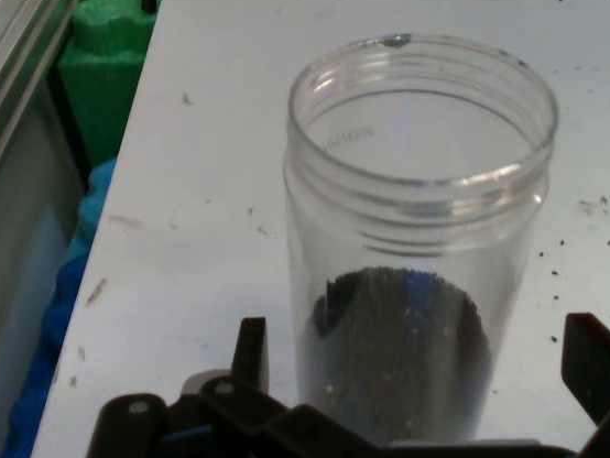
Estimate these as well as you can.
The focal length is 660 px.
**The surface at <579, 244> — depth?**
That's 36.7 cm.

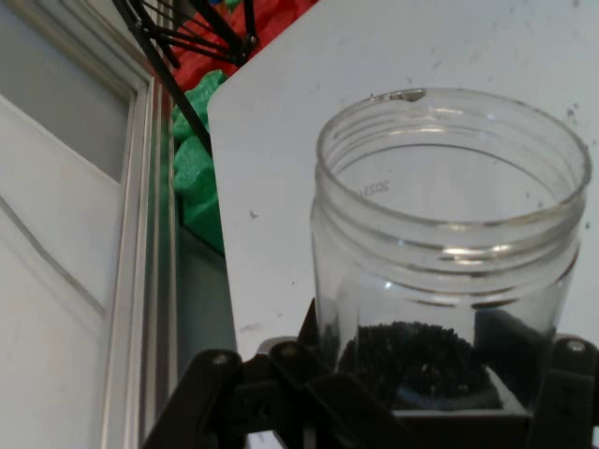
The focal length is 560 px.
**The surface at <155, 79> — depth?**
That's 100.8 cm.

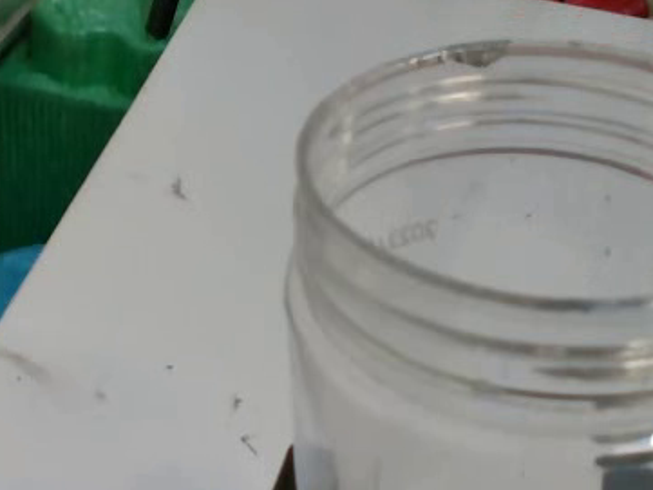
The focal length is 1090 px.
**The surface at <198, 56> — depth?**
That's 56.8 cm.

